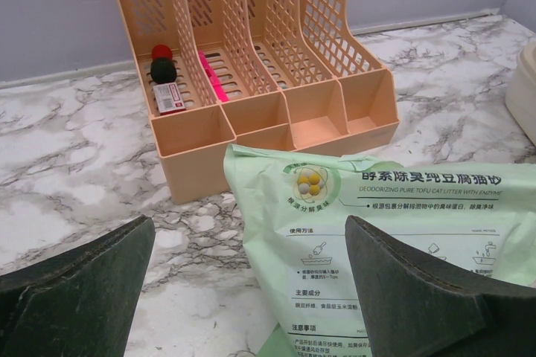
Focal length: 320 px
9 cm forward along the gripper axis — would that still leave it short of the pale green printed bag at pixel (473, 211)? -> no
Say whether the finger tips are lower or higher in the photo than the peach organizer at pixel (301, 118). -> lower
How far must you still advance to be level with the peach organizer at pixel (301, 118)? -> roughly 28.3 cm
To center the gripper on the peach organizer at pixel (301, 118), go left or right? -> right
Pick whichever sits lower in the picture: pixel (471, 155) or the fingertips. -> the fingertips
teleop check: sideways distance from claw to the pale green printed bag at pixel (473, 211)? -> 18.4 cm to the right
